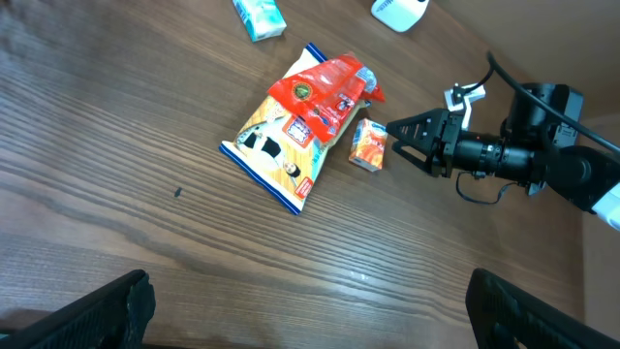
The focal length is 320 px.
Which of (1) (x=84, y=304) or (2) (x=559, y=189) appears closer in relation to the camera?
(1) (x=84, y=304)

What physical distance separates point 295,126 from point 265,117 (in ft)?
0.136

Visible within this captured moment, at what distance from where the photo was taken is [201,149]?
401 millimetres

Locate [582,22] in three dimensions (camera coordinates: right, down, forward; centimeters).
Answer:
(58.2, -32.5, 66.6)

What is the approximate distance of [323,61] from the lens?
0.488m

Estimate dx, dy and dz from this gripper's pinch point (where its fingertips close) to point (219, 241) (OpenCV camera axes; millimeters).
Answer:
(-114, 50, 300)

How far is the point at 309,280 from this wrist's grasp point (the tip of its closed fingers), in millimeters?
368

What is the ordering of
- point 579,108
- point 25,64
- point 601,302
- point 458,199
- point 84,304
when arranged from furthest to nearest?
point 601,302 → point 458,199 → point 579,108 → point 25,64 → point 84,304

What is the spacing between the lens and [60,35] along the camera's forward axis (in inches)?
13.63

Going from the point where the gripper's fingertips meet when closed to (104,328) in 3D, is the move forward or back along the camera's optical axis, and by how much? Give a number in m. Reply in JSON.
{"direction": "back", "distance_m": 0.022}

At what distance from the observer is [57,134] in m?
0.332

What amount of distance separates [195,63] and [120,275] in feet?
0.896

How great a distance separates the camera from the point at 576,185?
0.334 m

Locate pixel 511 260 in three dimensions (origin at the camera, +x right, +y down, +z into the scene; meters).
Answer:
(0.434, 0.185, 0.675)

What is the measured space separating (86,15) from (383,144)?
42.6 cm

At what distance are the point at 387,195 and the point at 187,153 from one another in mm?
323

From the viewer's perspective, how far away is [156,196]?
1.210ft

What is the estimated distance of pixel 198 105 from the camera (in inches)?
16.05

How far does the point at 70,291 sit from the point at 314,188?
0.311 m

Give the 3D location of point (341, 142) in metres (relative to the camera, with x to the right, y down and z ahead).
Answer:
(0.049, -0.053, 0.507)

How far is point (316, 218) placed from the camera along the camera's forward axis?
1.524ft

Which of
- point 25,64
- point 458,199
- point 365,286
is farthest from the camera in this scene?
point 458,199

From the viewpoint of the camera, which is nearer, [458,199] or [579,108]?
[579,108]

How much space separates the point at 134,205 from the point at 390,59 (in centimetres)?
49.1

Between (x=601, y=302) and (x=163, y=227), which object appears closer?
(x=163, y=227)

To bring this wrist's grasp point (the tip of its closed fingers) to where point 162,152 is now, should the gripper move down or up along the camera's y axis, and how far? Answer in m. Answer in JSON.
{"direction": "up", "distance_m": 0.061}

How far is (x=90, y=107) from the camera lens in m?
0.350
